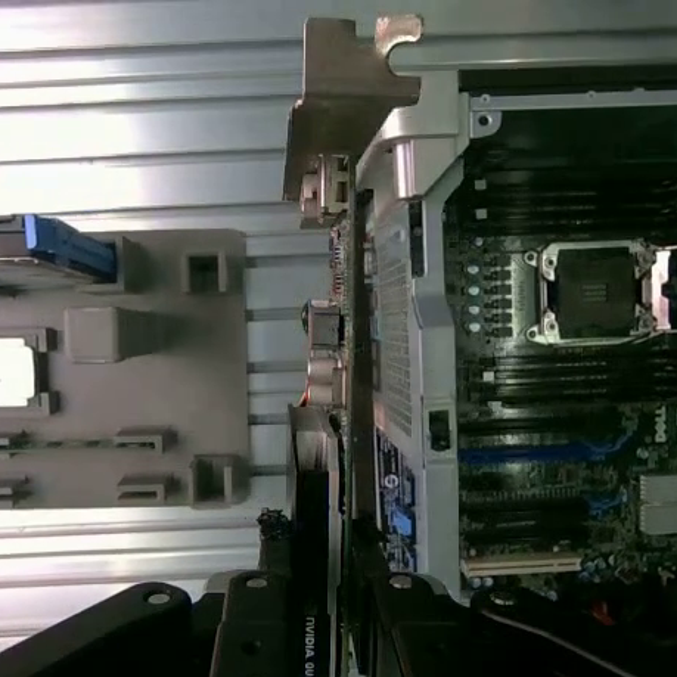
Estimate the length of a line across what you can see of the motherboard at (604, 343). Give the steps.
Physical span ~ 30.7 cm
Edges: (604, 167), (604, 580)
Span in the image = 580 - 167 = 413 px
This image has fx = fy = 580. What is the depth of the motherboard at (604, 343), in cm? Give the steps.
Depth = focal length * physical span / span in the image = 580 * 30.7 / 413 = 43.1 cm
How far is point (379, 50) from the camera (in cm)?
11.2
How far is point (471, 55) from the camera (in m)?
0.431
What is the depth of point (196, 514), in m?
0.451
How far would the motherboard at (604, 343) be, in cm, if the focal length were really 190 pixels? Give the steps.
Depth = focal length * physical span / span in the image = 190 * 30.7 / 413 = 14.1 cm
